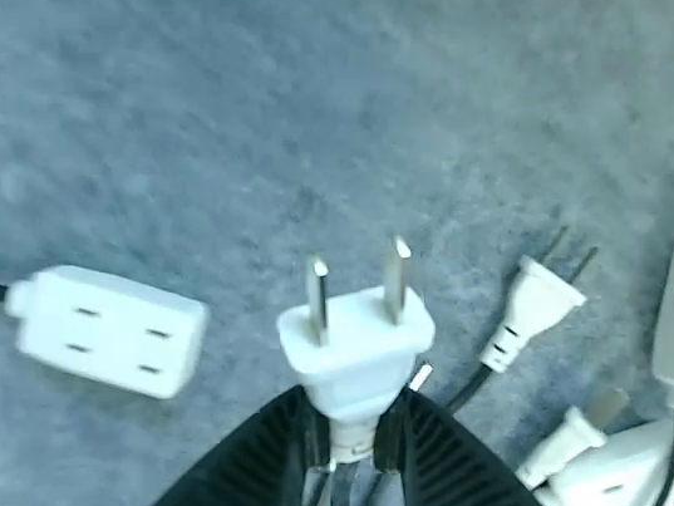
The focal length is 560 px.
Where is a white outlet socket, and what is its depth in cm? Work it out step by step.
Position in the image: (108, 330)
Opposite edges: (7, 299), (198, 355)
Apparent size = √((198 − 7)² + (355 − 299)²) = 199 px
Actual size ≈ 5.8 cm
Distance = focal length × actual size / apparent size = 560 × 5.8 / 199 = 16.3 cm
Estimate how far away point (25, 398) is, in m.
0.192
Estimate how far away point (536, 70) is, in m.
0.183
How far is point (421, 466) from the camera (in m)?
0.102
